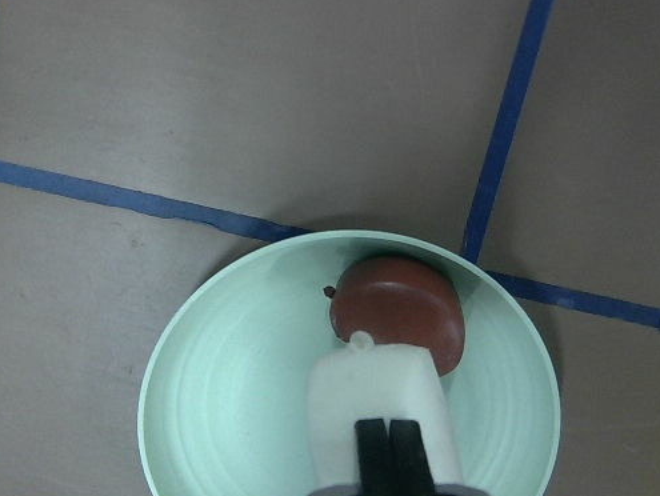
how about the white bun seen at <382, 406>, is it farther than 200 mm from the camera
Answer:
nope
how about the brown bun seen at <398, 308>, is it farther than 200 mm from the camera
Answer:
yep
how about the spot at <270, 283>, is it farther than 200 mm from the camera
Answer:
yep
